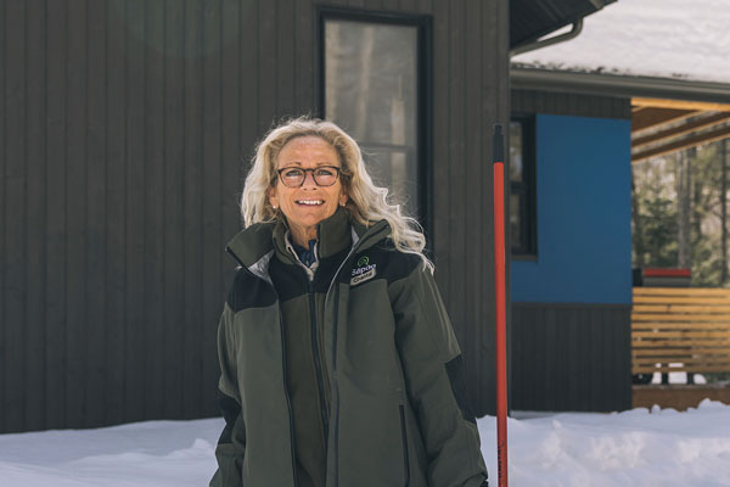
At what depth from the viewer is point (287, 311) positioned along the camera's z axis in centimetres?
258

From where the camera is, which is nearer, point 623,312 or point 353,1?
point 353,1

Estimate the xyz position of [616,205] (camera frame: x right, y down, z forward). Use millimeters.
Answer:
(3088, -471, 12469)

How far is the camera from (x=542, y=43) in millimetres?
9742

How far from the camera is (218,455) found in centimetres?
272

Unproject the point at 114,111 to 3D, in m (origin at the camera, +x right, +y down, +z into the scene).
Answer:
(-1.81, -0.96, 7.35)

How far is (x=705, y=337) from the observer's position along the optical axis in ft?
44.0

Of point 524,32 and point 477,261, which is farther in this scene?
point 524,32

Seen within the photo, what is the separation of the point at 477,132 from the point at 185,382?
10.0 ft

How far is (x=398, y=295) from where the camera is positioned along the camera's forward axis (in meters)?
2.53

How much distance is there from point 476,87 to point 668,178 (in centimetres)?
3417

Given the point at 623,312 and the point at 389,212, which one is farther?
the point at 623,312

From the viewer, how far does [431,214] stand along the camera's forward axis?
8.09 m

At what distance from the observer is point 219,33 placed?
7.67 metres

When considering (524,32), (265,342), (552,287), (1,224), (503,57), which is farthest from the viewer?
(552,287)

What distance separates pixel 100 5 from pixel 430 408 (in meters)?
5.71

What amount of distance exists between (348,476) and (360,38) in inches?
236

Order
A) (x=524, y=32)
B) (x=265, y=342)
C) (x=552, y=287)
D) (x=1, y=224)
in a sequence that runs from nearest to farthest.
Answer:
(x=265, y=342)
(x=1, y=224)
(x=524, y=32)
(x=552, y=287)

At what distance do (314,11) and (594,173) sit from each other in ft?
18.4

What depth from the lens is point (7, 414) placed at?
7.02m

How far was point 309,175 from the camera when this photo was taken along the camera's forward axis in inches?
106

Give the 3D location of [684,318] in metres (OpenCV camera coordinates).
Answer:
(4.18, 0.98, 13.27)

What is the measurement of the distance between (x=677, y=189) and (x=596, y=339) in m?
24.3
